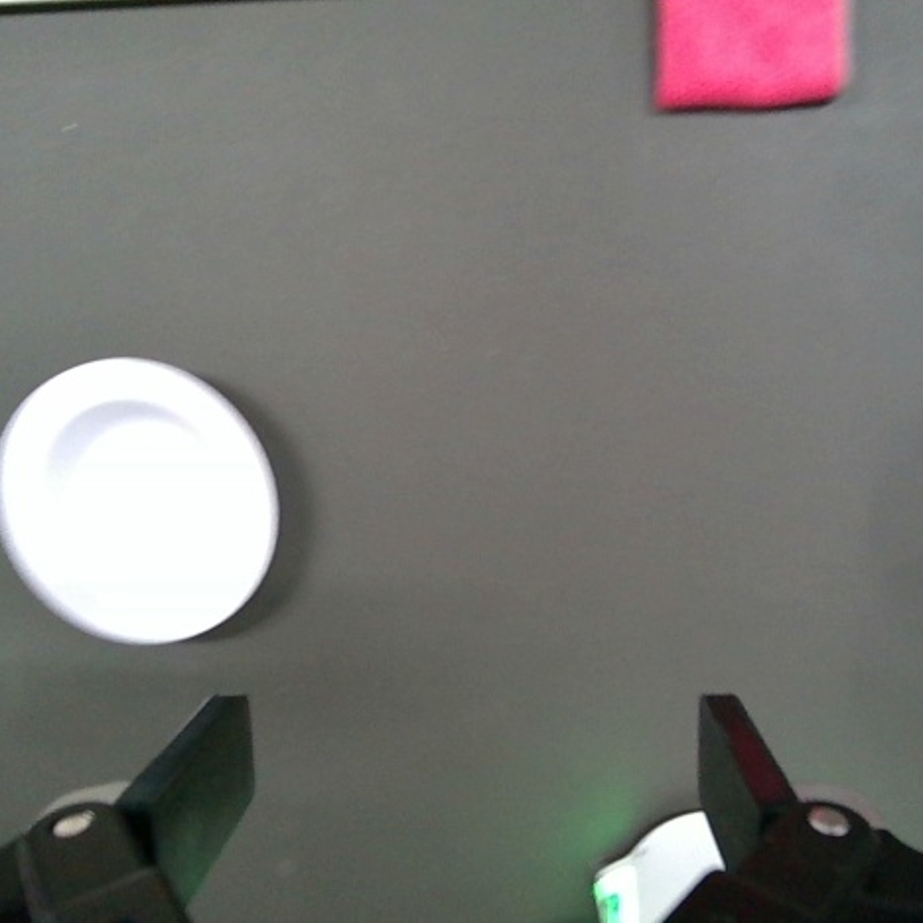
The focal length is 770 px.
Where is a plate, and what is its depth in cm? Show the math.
Position in the image: (135, 490)
Edge pixels: (135, 359), (135, 641)
Size in the image = 641 - 359 = 282 px
True size ~ 22.0 cm
Depth = focal length * true size / size in the image = 770 * 22.0 / 282 = 60.1 cm
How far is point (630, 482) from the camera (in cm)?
56.4
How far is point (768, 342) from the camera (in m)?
0.54
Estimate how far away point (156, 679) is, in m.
0.64
